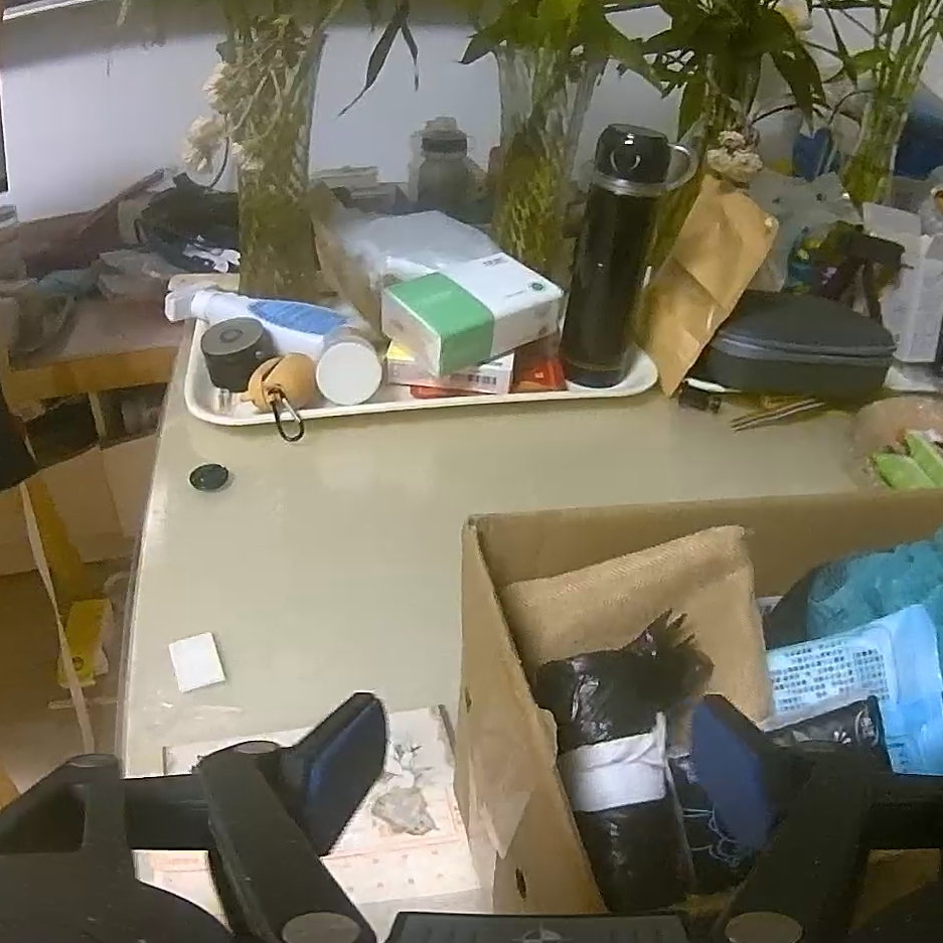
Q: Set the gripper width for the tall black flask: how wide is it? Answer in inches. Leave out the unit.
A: 2.4
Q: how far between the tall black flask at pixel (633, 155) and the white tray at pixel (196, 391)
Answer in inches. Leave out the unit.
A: 16.1
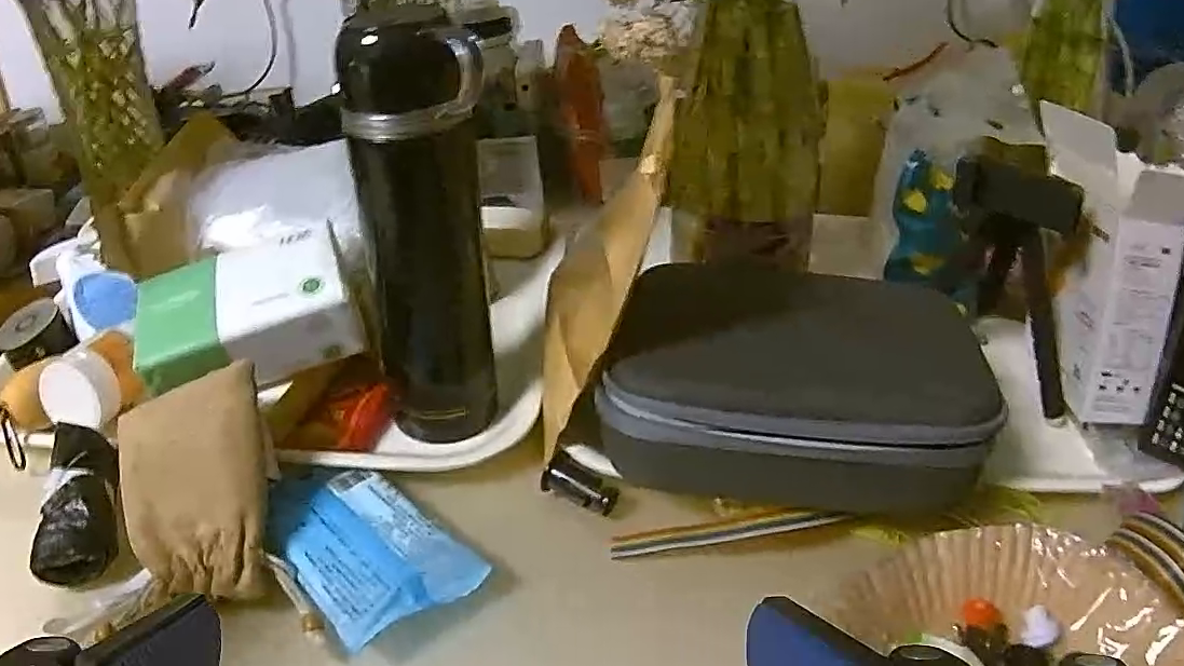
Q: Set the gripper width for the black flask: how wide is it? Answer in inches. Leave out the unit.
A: 2.2
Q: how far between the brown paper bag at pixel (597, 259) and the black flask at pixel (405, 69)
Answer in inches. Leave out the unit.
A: 6.1
